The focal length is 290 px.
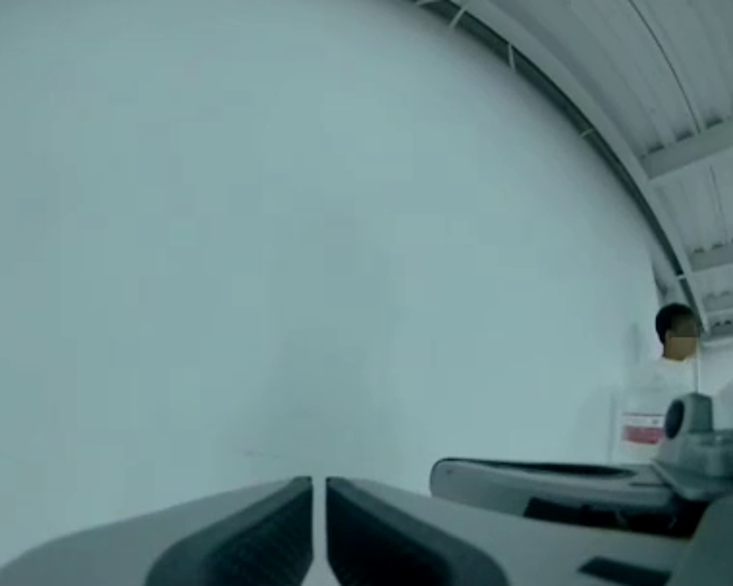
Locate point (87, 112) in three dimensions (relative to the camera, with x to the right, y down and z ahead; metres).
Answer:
(-0.475, -0.351, 0.349)

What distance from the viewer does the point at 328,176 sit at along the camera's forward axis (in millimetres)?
546

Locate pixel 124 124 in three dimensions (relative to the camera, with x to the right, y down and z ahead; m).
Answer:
(-0.404, -0.316, 0.379)

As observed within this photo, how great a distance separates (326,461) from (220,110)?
25.60 inches

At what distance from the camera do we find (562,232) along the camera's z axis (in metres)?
0.984

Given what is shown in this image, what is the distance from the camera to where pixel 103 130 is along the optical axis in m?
0.358

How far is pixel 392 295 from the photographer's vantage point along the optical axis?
533mm

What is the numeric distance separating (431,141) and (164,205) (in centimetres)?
64.7

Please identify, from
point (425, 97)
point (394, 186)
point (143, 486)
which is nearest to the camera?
point (143, 486)

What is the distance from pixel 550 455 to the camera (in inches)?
25.73

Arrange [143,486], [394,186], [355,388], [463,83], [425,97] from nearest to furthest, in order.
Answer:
1. [143,486]
2. [355,388]
3. [394,186]
4. [425,97]
5. [463,83]

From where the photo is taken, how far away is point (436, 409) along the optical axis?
510 mm

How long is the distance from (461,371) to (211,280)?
19.16 inches

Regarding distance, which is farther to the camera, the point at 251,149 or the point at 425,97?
the point at 425,97

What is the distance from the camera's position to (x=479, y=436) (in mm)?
545

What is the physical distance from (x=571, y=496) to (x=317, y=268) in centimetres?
44.5

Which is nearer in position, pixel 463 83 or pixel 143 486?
pixel 143 486

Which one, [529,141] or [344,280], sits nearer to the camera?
[344,280]

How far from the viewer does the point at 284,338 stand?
41.7 cm

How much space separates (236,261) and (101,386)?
264 mm

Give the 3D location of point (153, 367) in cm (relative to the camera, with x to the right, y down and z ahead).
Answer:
(-28.3, 9.3, 31.6)

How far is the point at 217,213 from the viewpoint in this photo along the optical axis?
421 millimetres

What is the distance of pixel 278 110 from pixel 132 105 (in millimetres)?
281
